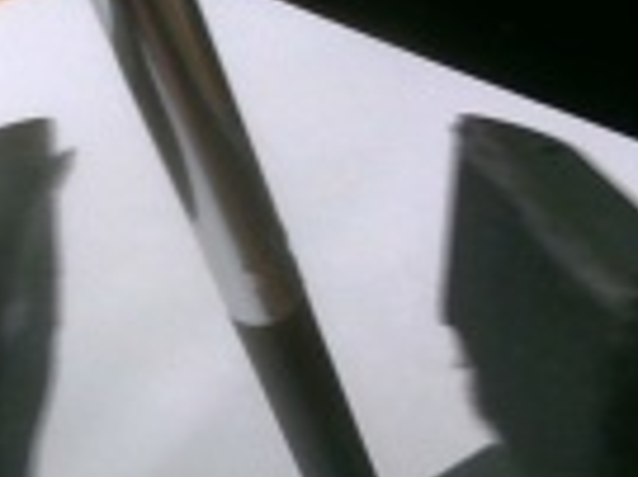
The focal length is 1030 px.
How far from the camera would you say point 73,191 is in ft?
1.30

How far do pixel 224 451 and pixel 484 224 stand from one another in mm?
220

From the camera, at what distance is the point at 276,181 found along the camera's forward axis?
0.43 metres

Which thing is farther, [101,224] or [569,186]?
[101,224]

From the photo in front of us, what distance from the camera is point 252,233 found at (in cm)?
8.5

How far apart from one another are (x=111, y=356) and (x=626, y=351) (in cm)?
26.5

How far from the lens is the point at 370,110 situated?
499 millimetres

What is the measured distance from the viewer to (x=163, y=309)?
351 mm

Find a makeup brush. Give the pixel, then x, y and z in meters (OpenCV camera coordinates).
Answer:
[196, 125], at (-0.010, -0.009, 0.078)

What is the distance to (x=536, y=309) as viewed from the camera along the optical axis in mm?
92

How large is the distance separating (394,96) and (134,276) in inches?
7.96

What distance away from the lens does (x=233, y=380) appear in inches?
13.06

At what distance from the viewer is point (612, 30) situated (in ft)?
3.32

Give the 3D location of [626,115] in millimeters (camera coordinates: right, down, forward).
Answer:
(290, -121, 1039)

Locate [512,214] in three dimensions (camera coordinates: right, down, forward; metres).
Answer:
(0.017, -0.002, 0.095)

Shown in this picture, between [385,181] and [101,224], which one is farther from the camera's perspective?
[385,181]

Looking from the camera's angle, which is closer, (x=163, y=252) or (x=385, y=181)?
(x=163, y=252)

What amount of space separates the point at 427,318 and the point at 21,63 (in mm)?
228
